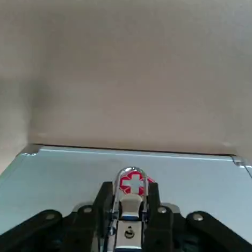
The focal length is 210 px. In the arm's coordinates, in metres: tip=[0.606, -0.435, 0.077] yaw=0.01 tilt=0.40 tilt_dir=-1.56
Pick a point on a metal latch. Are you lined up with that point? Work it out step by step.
Metal latch: at (129, 208)
Going straight down, the gripper lands at: (131, 193)
Error right in the image ≈ -0.001 m
Error up in the image ≈ -0.002 m
Image right, in the arm's axes = (cos(yaw), sin(yaw)) = (cos(0.01), sin(0.01)) = (1.000, 0.010)
Image up, in the arm's axes = (-sin(yaw), cos(yaw)) = (-0.010, 1.000)
Move = error right × image right + error up × image up = -0.001 × (1.000, 0.010) + (-0.002) × (-0.010, 1.000) = (-0.001, -0.002) m
New position = tip + move = (0.606, -0.435) + (-0.001, -0.002) = (0.605, -0.437) m
Length of the move = √((-0.001)² + (-0.002)²) = 0.002 m
Lined up (within 0.02 m)? 0.002 < 0.02, so yes
